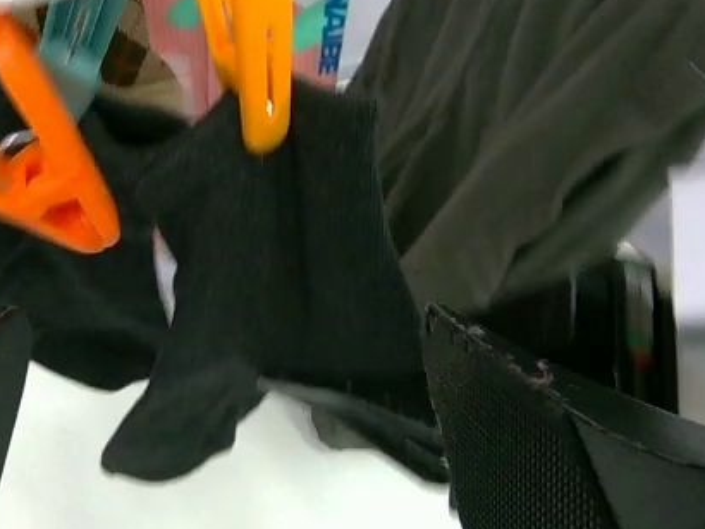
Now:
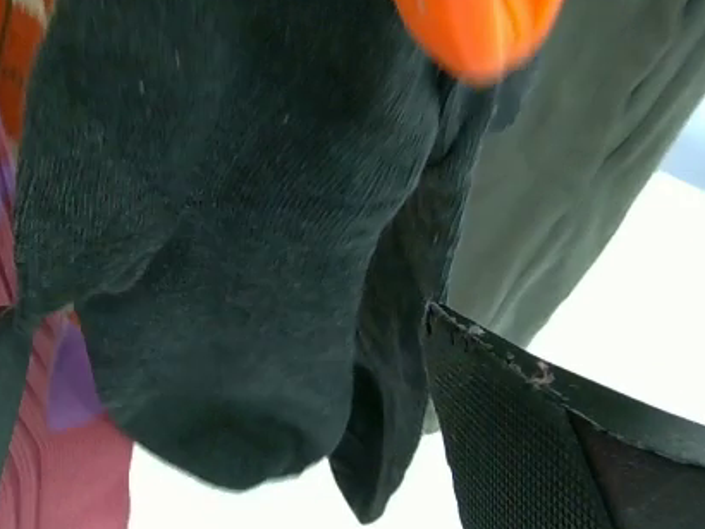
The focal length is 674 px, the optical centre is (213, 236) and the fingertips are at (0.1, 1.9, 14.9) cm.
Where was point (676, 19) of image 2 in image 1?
[556, 212]
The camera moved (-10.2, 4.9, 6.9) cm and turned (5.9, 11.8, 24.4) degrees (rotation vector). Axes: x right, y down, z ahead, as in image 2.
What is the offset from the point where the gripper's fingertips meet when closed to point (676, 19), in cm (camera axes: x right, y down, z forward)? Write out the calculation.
Same point in image 1: (556, 212)
Lens distortion: small
With the camera's turn undone = (556, 212) rotated by (-5.9, -11.8, -24.4) degrees = (375, 178)
Shift in x = 375 - 676 = -301 px
Pixels from centre = 375 - 213 = 162 px
Depth = (focal length · move right - pixels from centre · move ahead) / shift = (674 · (-10.2) - 162 · 6.9) / (-301) = (-6874.8 - 1117.8) / (-301) = -7992.6 / (-301) = 26.6 cm
Right of the camera ≈ 18.6 cm
Down from the camera ≈ -8.7 cm
From the fingertips = (right, down, depth) - fingertips = (18.6, -8.7, 26.6) - (0.1, 1.9, 14.9) = (18.5, -10.6, 11.7) cm
Would the fingertips close on that exact spot? no
